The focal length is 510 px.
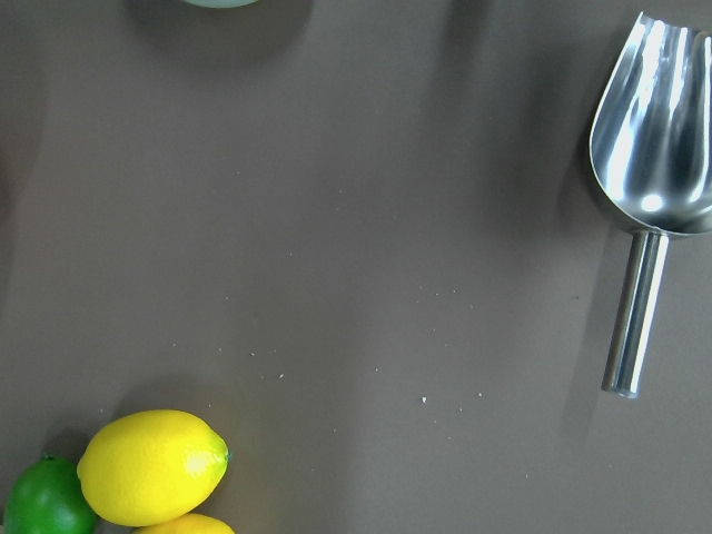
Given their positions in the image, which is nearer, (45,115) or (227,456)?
(227,456)

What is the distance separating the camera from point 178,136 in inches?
13.99

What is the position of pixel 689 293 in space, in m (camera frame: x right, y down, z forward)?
(0.216, 0.018, 0.334)

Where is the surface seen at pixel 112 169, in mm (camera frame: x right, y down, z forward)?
(-170, -67, 358)

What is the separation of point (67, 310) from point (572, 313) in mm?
346

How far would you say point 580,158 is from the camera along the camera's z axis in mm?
338

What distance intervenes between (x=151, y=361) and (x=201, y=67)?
206 mm

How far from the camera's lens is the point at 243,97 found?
0.352m

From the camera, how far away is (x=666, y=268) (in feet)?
1.097

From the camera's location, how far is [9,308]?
14.32 inches

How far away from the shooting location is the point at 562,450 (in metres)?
0.339

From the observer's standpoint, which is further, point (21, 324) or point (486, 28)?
point (21, 324)

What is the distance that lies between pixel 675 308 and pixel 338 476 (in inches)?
9.79

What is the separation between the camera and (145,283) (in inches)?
14.07

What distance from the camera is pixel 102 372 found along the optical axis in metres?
0.359

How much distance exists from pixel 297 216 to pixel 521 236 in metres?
0.150

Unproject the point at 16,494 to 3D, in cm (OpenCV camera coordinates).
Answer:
(-21.2, 14.3, 31.8)

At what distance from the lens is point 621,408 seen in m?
0.337

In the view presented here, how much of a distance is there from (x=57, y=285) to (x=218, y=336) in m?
0.121

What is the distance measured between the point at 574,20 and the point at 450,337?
225 millimetres
